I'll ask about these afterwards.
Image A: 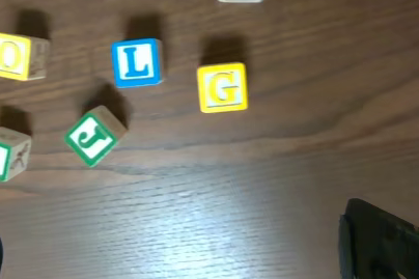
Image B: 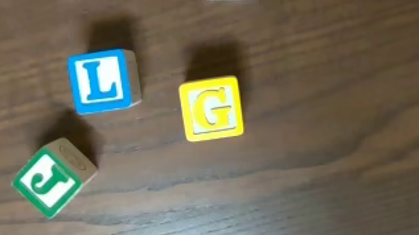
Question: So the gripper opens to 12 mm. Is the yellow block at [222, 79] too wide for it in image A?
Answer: Yes

